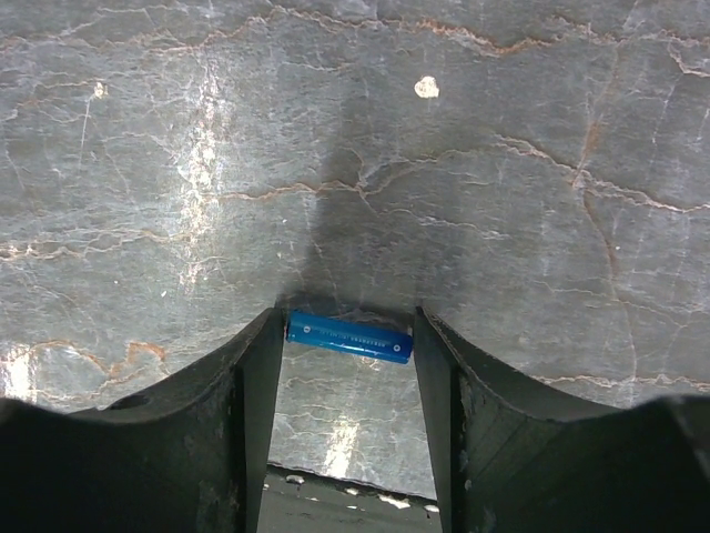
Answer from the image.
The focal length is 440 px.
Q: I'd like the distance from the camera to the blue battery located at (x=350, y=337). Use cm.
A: 15 centimeters or so.
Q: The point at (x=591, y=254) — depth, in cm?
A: Roughly 14 centimeters from the viewpoint.
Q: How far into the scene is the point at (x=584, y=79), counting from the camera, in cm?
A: Estimated at 13 centimeters.
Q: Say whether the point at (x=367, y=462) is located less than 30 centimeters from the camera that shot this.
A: Yes.
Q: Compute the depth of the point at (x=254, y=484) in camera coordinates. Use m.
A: The camera is 0.11 meters from the point at (x=254, y=484).
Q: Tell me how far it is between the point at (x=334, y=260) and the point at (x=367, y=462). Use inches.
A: 3 inches or so.
